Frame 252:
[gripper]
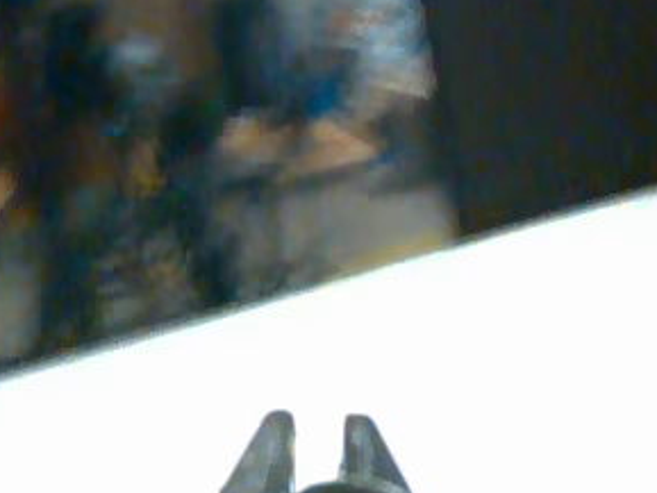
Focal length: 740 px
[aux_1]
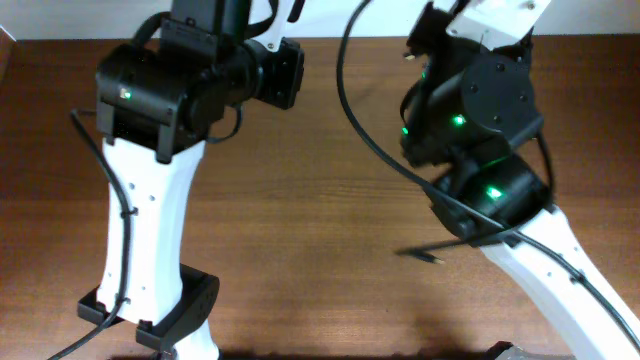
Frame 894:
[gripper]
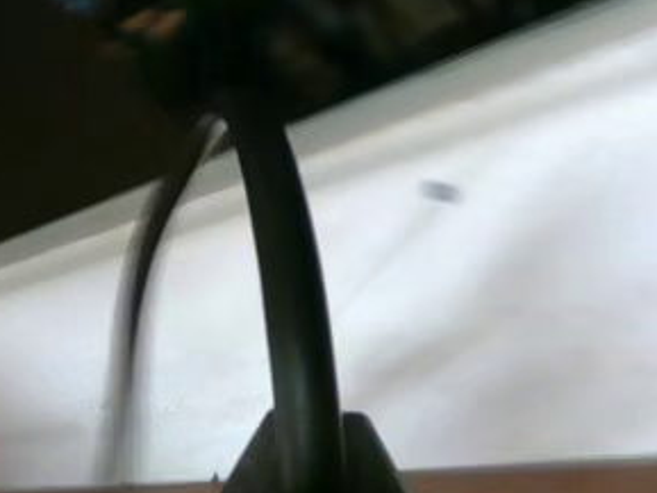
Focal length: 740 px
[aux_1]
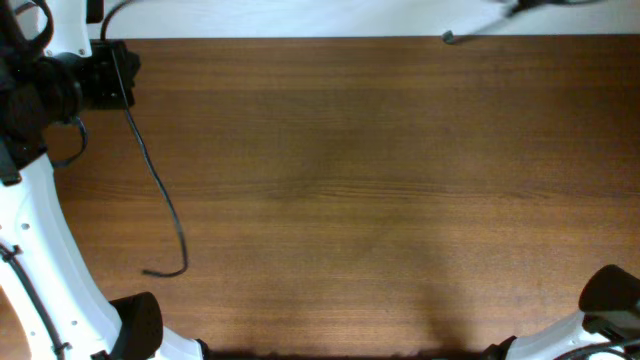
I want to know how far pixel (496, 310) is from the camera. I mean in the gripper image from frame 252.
0.569 metres.
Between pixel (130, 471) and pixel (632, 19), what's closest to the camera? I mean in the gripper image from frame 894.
Pixel (632, 19).
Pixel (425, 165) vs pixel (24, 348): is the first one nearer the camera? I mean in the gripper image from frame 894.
Yep.
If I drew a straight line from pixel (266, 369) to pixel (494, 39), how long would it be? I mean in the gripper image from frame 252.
0.308 metres.
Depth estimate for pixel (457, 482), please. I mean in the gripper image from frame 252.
0.599 metres.
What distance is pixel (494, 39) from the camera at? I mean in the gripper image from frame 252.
0.573 metres.
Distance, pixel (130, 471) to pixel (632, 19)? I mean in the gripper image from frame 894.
0.855 metres.
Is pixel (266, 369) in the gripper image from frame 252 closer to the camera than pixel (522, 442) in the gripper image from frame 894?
Yep.
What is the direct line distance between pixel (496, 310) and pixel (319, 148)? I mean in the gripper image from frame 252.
0.183 metres.
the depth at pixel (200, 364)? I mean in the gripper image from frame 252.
0.537 metres.
